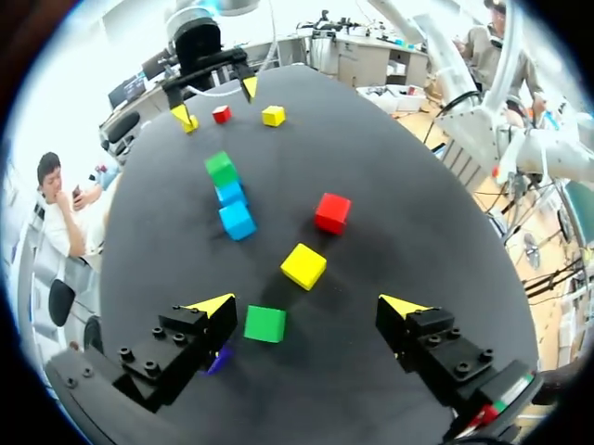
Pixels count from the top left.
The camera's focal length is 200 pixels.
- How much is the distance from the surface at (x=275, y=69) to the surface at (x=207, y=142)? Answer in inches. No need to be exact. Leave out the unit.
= 19
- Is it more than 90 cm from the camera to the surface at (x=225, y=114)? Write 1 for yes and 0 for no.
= 0
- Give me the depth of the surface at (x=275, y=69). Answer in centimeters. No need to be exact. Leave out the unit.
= 57
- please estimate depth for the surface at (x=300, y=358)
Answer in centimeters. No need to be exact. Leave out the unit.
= 16
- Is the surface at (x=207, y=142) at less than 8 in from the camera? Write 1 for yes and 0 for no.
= 0
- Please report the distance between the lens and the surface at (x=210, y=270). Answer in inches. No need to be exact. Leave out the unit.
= 8
